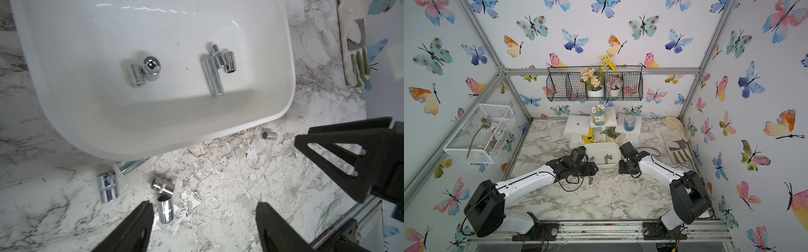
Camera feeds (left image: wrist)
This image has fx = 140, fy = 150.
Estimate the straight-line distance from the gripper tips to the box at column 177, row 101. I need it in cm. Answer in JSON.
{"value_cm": 12.6}

